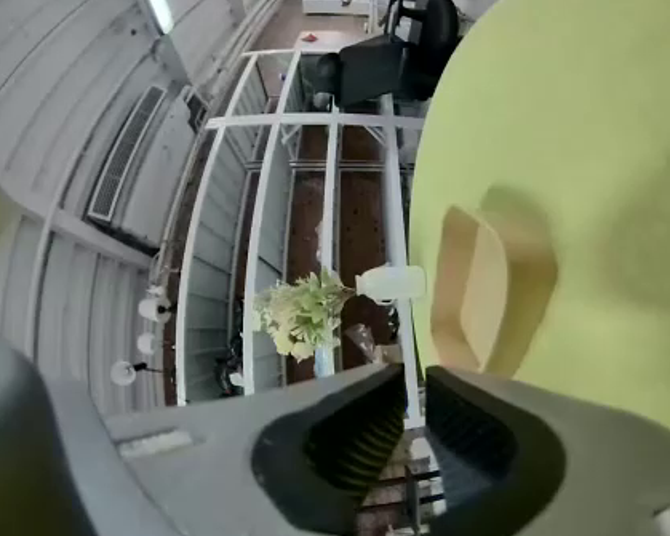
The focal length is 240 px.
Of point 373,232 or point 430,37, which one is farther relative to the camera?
point 373,232

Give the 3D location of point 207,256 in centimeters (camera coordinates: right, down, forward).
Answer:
(-91.2, -6.8, 173.8)

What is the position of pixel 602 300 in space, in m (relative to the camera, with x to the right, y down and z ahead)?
(0.144, 0.022, 0.083)

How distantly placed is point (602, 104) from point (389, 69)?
1.700 m

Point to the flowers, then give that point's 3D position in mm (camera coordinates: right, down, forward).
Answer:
(299,309), at (-65, 75, 456)

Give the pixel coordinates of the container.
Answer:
[477, 292]

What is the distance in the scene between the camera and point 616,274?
0.237 feet

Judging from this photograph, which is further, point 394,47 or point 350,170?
point 350,170

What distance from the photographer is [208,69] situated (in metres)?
2.383

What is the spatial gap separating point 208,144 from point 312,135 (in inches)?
48.62

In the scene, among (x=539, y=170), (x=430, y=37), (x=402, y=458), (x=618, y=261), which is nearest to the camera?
(x=618, y=261)

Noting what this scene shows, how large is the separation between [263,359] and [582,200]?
1665 mm

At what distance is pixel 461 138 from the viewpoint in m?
0.237

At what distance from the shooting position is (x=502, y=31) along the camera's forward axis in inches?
4.77

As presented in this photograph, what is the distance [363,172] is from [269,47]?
2967 mm

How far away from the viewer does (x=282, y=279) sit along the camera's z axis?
205.4cm

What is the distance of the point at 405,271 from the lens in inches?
17.75

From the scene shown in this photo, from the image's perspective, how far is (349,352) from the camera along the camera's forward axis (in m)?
1.905

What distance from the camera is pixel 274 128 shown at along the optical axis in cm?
170.3
